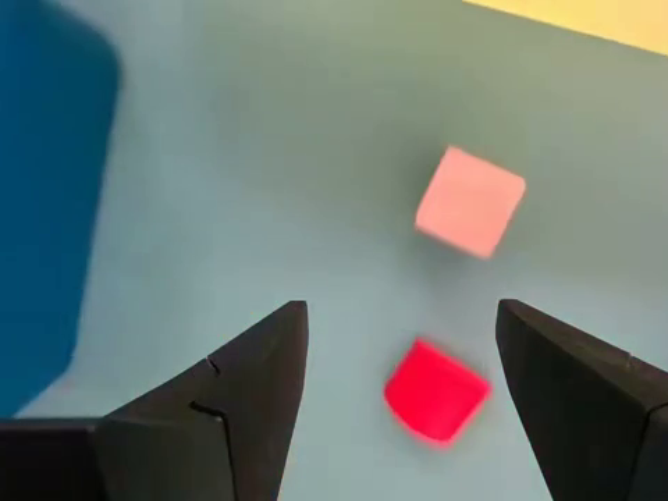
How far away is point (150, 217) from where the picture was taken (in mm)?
217

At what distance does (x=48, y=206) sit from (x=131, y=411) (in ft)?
0.49

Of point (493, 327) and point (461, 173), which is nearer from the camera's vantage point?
point (461, 173)

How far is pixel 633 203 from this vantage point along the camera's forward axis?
0.575 feet

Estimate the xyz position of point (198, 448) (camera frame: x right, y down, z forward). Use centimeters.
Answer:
(-1.6, 2.3, 5.4)

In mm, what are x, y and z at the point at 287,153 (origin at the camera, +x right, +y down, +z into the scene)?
(-20, -42, 199)

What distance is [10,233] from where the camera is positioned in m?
0.17

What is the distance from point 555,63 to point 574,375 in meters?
0.15

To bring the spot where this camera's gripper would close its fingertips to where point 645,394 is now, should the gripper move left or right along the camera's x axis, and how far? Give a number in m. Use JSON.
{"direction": "right", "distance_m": 0.024}

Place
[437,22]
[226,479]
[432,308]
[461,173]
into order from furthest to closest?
1. [432,308]
2. [437,22]
3. [461,173]
4. [226,479]

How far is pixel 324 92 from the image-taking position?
0.628 feet

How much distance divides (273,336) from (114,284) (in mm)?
170

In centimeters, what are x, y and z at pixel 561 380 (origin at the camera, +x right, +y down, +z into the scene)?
(3.9, 2.2, 7.5)

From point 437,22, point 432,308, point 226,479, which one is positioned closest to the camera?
point 226,479

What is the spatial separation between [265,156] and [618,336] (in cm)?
17.2

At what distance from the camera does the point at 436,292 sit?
198 mm

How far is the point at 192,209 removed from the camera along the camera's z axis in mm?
213

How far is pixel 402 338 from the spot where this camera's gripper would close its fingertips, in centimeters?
10.0

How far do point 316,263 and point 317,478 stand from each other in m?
0.11

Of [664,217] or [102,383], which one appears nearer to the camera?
[664,217]

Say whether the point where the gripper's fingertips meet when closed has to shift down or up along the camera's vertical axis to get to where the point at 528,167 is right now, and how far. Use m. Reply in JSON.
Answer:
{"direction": "up", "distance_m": 0.052}

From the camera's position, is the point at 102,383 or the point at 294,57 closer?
the point at 294,57

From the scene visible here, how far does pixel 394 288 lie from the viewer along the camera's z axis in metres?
0.20

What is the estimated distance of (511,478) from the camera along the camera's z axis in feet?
0.68

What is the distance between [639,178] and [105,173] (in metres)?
0.23

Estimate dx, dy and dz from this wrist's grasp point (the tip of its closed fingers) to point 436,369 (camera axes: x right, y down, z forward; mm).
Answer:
(25, 33, 85)

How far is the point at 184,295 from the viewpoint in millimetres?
221
